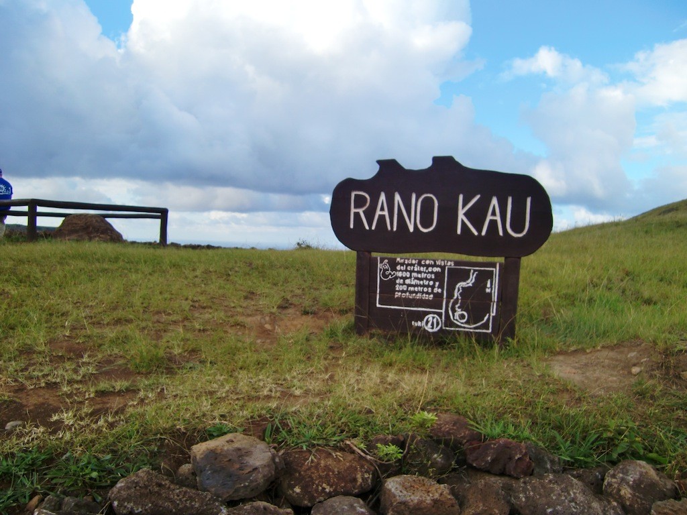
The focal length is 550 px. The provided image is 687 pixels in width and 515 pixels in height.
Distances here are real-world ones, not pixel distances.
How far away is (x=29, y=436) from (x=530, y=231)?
4.93 m

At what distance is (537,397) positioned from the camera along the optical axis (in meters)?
4.44

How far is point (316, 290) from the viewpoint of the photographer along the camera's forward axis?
26.3 ft

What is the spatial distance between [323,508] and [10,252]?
7.68 m

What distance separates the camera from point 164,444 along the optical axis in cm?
376

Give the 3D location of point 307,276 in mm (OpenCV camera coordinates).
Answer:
(-564, 300, 8570)

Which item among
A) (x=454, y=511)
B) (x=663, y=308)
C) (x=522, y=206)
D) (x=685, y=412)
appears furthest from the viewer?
(x=663, y=308)

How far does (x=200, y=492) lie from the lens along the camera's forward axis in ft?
10.8

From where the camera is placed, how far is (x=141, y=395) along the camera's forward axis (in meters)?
4.40

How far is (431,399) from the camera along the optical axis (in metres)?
4.32

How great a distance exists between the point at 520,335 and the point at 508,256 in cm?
89

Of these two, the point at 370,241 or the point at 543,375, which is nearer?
the point at 543,375

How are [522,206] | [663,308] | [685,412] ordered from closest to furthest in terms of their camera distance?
[685,412] < [522,206] < [663,308]

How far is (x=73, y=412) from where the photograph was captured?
4152mm

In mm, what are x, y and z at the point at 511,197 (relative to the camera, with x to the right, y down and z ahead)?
(1820, -650, 5910)

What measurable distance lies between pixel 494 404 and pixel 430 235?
2306 millimetres

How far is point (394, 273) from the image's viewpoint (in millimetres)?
6137

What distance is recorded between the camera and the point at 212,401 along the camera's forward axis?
14.0ft

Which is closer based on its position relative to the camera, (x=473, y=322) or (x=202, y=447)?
(x=202, y=447)

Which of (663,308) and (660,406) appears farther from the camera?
(663,308)

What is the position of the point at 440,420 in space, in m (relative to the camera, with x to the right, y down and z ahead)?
(0.70, 1.17, 3.94)

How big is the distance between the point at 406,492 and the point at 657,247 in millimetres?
9713

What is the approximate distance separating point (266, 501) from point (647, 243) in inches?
426
